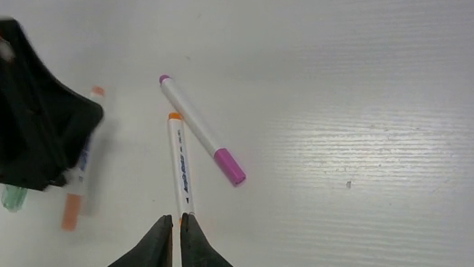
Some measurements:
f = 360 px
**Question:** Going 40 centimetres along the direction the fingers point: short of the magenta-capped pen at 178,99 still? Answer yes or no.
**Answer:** no

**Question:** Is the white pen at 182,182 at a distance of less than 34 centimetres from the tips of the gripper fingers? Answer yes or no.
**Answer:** yes

